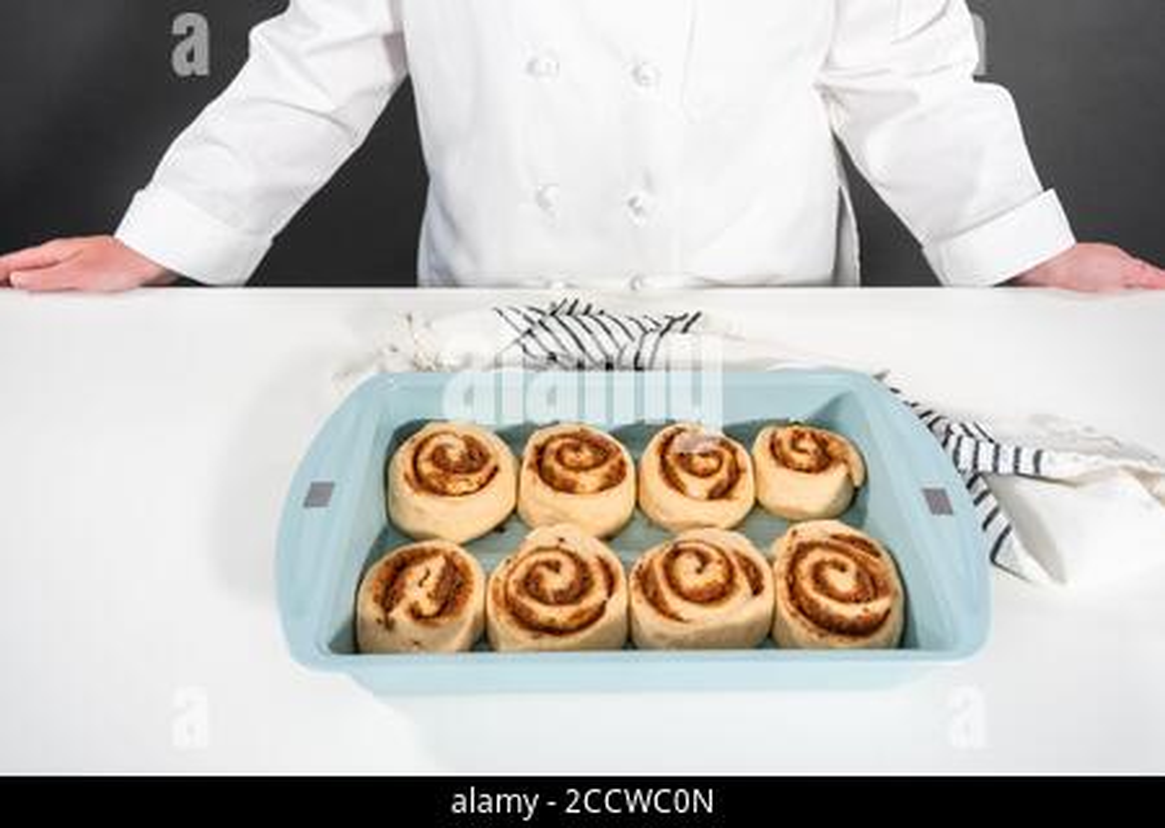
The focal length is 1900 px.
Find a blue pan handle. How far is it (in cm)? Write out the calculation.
Location: (311, 529)
Edges: (293, 653), (353, 397)
Apparent size = √((353 − 293)² + (653 − 397)²) = 263 px
Physical size ≈ 14.5 cm
Distance = focal length × physical size / apparent size = 1900 × 14.5 / 263 = 104.8 cm
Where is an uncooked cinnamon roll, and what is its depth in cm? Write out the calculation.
Location: (557, 593)
Edges: (488, 609), (625, 580)
Apparent size = √((625 − 488)² + (609 − 580)²) = 140 px
Physical size ≈ 7.7 cm
Distance = focal length × physical size / apparent size = 1900 × 7.7 / 140 = 104.5 cm
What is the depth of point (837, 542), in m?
1.079
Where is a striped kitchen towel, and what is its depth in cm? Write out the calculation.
Location: (591, 335)
Edges: (513, 335), (692, 332)
Apparent size = √((692 − 513)² + (335 − 332)²) = 179 px
Physical size ≈ 11.7 cm
Distance = focal length × physical size / apparent size = 1900 × 11.7 / 179 = 124.2 cm
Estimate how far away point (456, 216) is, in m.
1.500
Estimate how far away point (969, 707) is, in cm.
103.7
